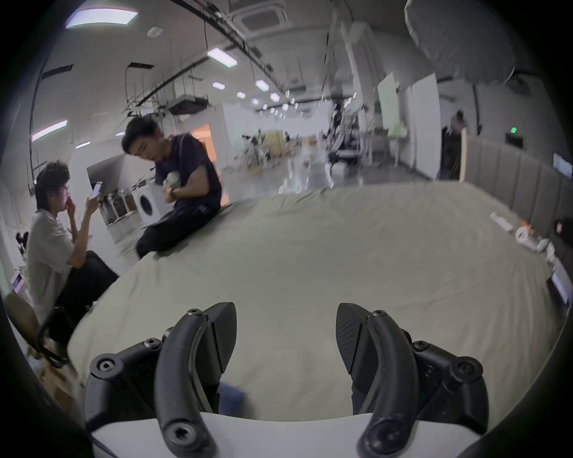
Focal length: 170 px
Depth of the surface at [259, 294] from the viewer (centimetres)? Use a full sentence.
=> The surface at [259, 294] lies at roughly 37.5 centimetres from the camera.
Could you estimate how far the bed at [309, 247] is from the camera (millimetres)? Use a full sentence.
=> The bed at [309, 247] lies at roughly 507 millimetres from the camera.
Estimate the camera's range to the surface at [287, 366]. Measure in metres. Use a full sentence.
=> The surface at [287, 366] has a depth from the camera of 0.221 metres.
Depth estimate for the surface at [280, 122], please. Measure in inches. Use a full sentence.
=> The camera sees the surface at [280, 122] at a depth of 235.3 inches.
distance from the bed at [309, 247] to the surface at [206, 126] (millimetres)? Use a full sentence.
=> As the crow flies, the bed at [309, 247] to the surface at [206, 126] is 7487 millimetres.
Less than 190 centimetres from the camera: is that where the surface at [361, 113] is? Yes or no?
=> no
